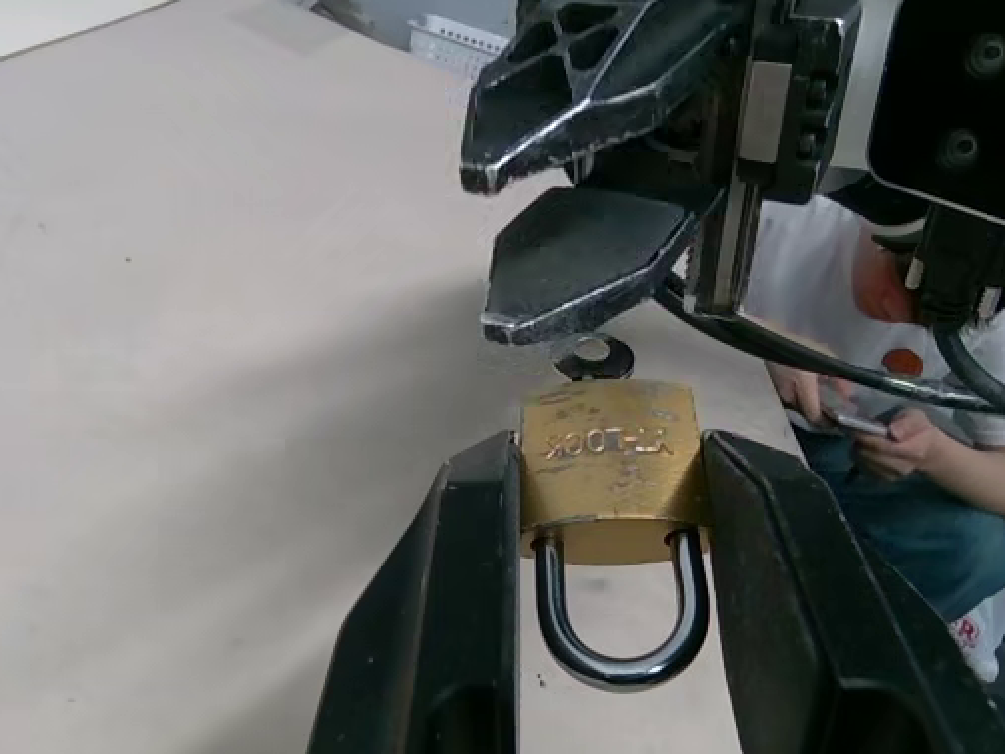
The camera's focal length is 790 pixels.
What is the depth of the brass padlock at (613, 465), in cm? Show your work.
Physical size ≈ 2.5 cm
Edge pixels: (611, 379), (616, 563)
Apparent size = √((616 − 611)² + (563 − 379)²) = 184 px
Distance = focal length × physical size / apparent size = 790 × 2.5 / 184 = 10.7 cm
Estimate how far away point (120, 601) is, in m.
0.167
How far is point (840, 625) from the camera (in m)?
0.065
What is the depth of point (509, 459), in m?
0.094
